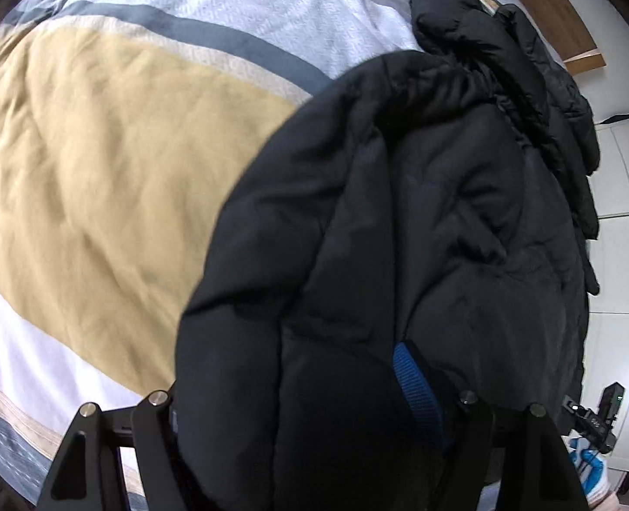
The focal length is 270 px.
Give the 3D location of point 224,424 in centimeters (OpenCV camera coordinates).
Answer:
(-2.4, 4.5, 5.9)

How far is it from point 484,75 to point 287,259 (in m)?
0.23

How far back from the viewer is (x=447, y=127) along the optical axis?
0.428 ft

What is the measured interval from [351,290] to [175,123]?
10.9cm

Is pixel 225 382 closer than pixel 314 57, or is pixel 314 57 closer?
pixel 225 382

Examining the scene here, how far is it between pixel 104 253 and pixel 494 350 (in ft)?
0.65

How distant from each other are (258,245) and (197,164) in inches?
2.17

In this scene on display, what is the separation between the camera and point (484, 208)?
0.440 ft

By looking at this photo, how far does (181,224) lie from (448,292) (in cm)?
12.5

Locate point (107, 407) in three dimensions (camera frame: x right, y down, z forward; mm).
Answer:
(-96, 67, 80)

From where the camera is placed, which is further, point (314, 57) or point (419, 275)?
point (314, 57)

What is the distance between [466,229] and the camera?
12.4 centimetres

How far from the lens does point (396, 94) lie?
0.11 meters

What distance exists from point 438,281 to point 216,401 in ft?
0.35

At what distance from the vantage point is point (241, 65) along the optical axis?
0.12 meters

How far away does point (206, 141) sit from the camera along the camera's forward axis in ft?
0.35

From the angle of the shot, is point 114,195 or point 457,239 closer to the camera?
point 114,195

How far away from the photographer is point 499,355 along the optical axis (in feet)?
0.38

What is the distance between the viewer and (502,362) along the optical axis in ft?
0.38

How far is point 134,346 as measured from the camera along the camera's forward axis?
0.09m

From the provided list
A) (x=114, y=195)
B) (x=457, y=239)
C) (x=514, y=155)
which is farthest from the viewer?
(x=514, y=155)

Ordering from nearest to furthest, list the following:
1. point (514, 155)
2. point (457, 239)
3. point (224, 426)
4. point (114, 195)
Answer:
point (224, 426) < point (114, 195) < point (457, 239) < point (514, 155)

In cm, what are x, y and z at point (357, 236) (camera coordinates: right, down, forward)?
(1.6, -0.7, 9.7)
